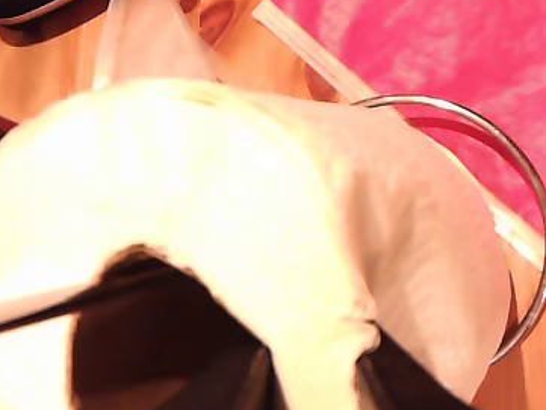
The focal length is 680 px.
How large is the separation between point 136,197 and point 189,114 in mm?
16

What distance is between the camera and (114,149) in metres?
0.114

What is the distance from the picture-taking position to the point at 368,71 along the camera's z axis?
1.159 ft

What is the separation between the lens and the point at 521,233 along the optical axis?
309 mm

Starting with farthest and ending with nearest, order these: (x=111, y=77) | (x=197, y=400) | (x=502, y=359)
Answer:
(x=111, y=77)
(x=502, y=359)
(x=197, y=400)

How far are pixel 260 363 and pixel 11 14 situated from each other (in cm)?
39.2

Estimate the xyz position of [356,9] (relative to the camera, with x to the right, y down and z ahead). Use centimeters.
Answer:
(4.4, -10.4, 36.1)

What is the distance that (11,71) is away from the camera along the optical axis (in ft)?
1.544

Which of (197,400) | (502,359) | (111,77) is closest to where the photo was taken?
(197,400)

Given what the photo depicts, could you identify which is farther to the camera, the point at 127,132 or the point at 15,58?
the point at 15,58

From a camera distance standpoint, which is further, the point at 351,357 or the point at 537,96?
the point at 537,96

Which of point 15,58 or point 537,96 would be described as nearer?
point 537,96

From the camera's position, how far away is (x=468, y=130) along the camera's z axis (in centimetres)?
32.6

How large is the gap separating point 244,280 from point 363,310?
0.062ft

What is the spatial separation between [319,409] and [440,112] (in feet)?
0.831

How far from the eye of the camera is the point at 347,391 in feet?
0.340

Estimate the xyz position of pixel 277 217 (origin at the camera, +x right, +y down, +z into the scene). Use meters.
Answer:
(0.001, 0.002, 0.107)

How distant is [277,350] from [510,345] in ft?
0.726

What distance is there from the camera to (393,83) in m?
0.346

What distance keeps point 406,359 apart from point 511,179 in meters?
0.228

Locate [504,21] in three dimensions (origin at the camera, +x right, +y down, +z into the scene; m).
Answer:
(0.112, -0.088, 0.326)

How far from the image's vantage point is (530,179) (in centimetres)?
30.6

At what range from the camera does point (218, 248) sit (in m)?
0.108
